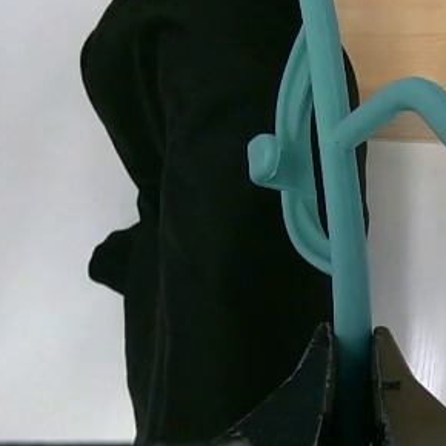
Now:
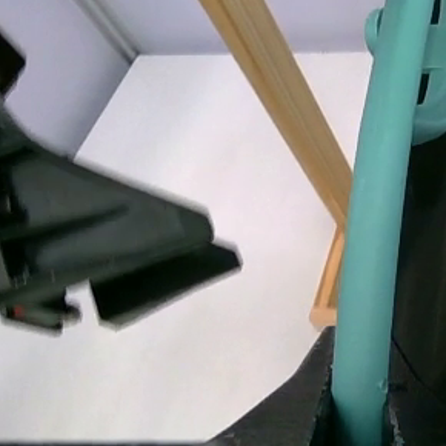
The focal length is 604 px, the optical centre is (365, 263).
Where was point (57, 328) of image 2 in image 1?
out of view
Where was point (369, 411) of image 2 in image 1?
moved
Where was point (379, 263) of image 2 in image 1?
moved
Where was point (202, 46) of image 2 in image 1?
out of view
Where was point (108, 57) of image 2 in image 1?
out of view
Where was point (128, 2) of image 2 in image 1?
out of view
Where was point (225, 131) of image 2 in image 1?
out of view
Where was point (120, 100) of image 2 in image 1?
out of view
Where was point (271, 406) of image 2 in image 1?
on the gripper
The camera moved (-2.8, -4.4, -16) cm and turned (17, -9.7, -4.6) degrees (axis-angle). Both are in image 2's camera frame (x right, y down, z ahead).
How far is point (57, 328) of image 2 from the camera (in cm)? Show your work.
Match in image 1: out of view, so can't triangulate
Depth ~ 27.9 cm
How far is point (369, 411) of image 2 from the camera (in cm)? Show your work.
Match in image 1: it moved, so can't triangulate
Depth ~ 9.6 cm
